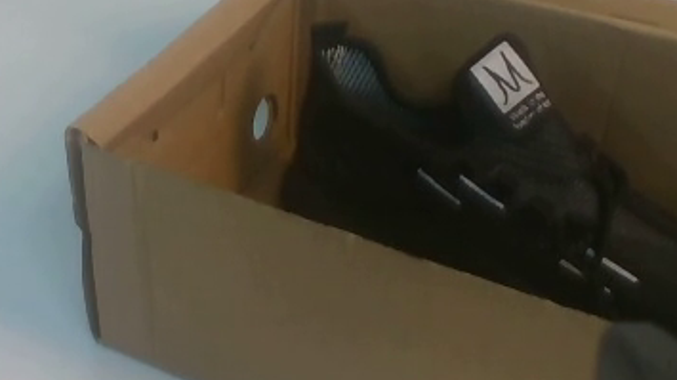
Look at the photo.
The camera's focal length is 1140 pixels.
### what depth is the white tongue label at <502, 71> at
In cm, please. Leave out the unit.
55.4

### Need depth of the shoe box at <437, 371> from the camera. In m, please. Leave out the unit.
0.452

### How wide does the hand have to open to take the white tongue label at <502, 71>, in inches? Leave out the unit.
1.0

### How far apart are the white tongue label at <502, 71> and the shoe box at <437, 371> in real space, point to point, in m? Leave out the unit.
0.171

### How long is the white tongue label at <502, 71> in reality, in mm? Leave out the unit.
37

